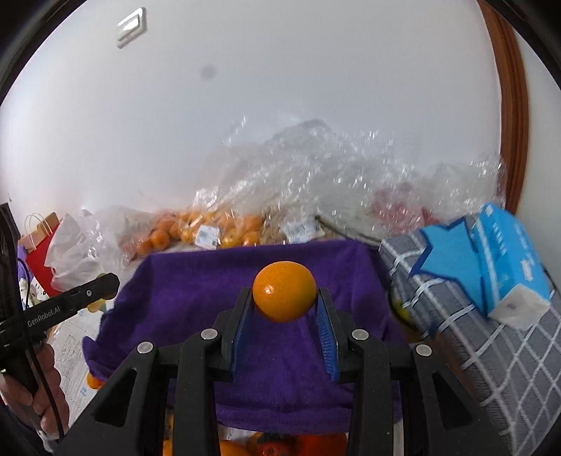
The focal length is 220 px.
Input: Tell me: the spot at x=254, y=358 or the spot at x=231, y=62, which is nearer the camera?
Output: the spot at x=254, y=358
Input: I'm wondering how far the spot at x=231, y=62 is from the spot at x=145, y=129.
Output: 23.4 cm
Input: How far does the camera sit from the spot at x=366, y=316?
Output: 18.2 cm
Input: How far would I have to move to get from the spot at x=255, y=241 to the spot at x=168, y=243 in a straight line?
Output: 19.8 cm
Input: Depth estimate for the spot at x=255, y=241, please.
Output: 32.2 cm
